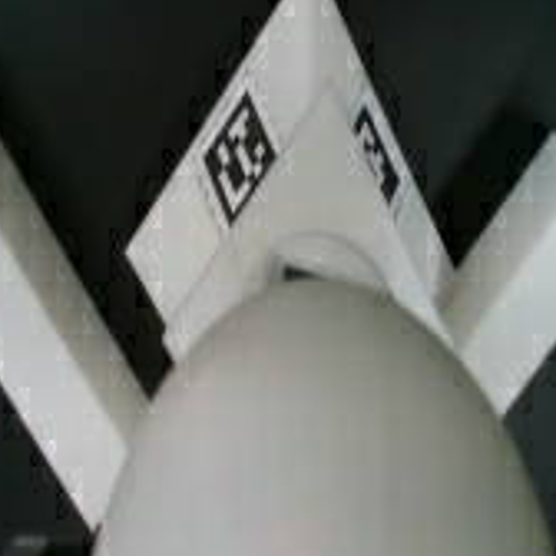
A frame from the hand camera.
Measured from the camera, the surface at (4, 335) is 16 cm away.
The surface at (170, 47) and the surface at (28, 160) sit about 6 cm from each other.
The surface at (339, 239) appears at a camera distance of 13 cm.
